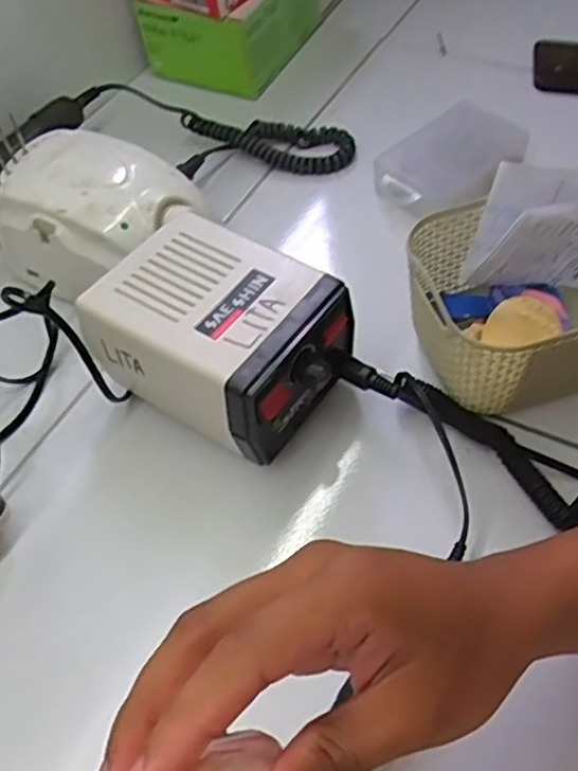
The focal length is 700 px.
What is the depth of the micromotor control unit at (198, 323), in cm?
42.5
